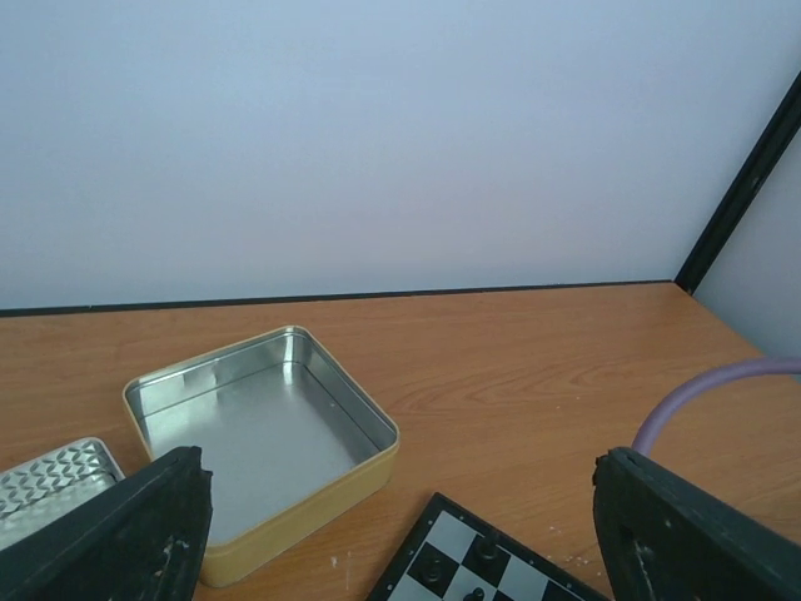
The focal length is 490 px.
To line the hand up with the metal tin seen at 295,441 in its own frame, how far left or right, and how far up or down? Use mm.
left 100, down 244
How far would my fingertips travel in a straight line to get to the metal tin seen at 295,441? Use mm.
396
